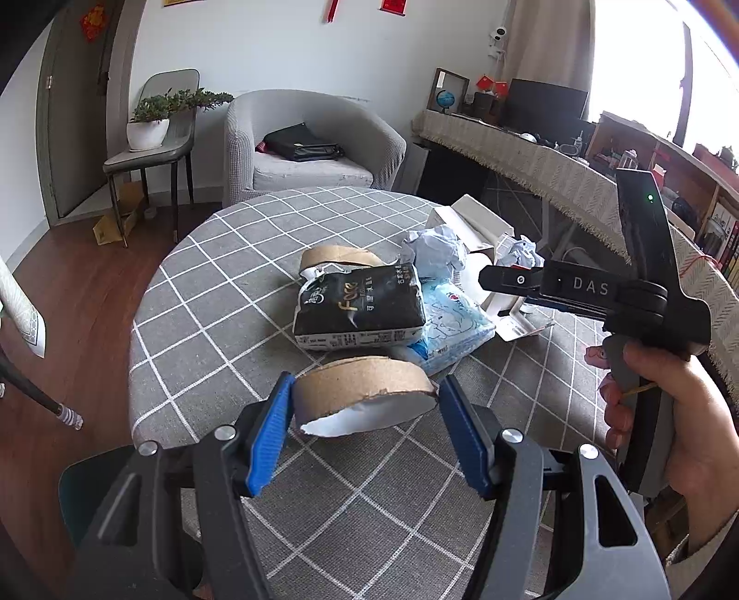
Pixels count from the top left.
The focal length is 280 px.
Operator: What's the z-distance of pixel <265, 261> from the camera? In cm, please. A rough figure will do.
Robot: ~22 centimeters.
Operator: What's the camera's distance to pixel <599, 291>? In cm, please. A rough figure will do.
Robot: ~11 centimeters.
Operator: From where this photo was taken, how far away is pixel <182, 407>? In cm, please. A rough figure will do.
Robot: ~12 centimeters.
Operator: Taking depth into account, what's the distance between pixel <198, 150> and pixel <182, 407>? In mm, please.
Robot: ~1595 millimeters.
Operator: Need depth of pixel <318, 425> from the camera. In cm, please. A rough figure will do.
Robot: ~12 centimeters.
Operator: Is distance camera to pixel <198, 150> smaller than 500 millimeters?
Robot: No.
